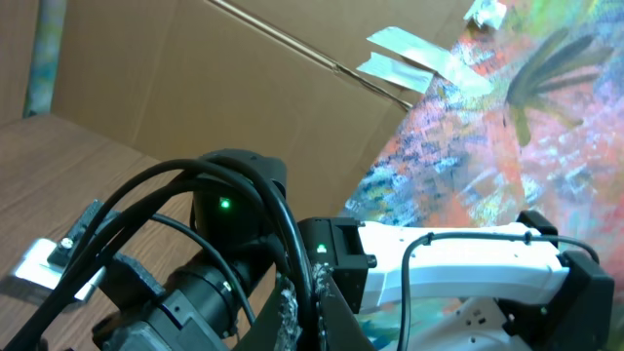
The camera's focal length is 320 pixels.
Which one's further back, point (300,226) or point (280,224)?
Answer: point (300,226)
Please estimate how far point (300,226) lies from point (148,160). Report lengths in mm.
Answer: approximately 698 millimetres
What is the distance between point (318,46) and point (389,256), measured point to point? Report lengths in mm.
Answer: approximately 598 millimetres
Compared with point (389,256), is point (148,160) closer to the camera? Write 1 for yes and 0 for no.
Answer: 0
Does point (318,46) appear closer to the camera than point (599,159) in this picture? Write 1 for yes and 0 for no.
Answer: 1
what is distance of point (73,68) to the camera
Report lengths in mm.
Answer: approximately 756 millimetres
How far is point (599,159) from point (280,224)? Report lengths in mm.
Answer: approximately 1129 millimetres
